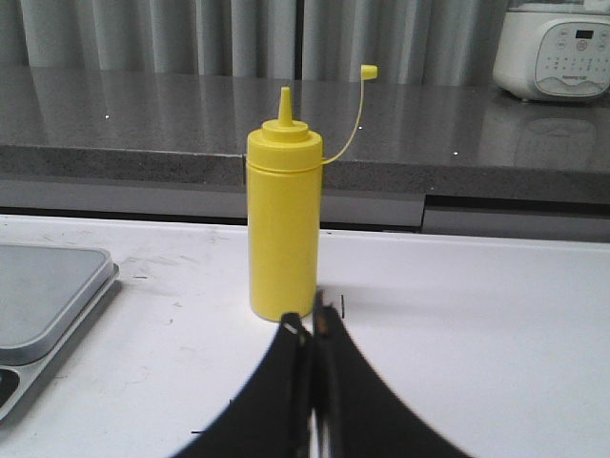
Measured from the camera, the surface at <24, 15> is 110.3 centimetres away.
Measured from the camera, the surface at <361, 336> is 41.0 centimetres away.
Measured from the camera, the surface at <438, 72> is 114.2 centimetres away.
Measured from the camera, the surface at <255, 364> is 37.4 centimetres away.
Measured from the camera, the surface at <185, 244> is 55.3 centimetres away.
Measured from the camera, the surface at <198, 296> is 45.8 centimetres away.
